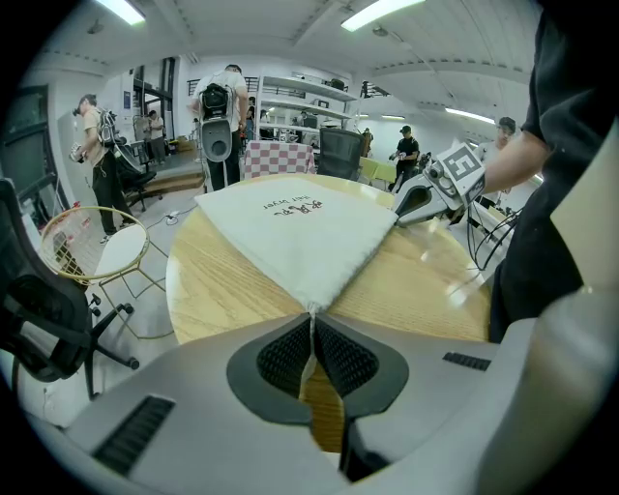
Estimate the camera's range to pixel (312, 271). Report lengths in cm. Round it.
14 centimeters
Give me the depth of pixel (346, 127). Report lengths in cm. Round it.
283 centimeters
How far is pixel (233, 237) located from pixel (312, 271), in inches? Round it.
4 inches
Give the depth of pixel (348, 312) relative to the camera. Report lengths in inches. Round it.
5 inches
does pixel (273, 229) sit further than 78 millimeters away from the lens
yes
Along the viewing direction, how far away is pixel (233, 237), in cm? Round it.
16 centimeters
